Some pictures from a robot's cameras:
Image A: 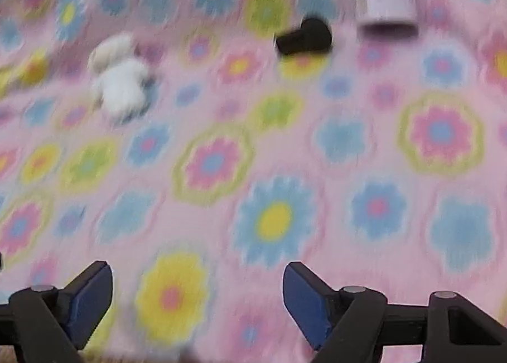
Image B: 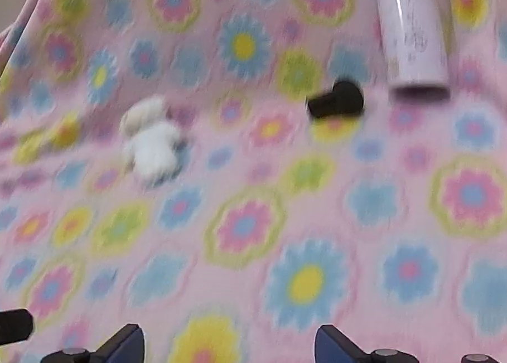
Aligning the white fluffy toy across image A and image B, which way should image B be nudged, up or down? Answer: Up.
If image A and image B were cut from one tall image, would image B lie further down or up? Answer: Up.
